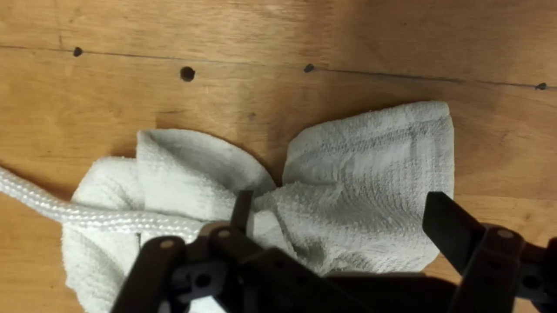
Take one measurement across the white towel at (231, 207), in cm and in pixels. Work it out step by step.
Actual span ≈ 26.0 cm
Edge pixels: (63, 230), (453, 177)
Apparent span = √((453 - 63)² + (230 - 177)²) = 394 px
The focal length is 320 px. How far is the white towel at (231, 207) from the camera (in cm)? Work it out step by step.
Depth = focal length · actual span / apparent span = 320 · 26.0 / 394 = 21.1 cm
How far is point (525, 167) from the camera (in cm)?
21.3
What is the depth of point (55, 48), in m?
0.202
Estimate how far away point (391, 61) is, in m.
0.196
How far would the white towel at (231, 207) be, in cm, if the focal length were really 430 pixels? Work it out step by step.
Depth = focal length · actual span / apparent span = 430 · 26.0 / 394 = 28.4 cm
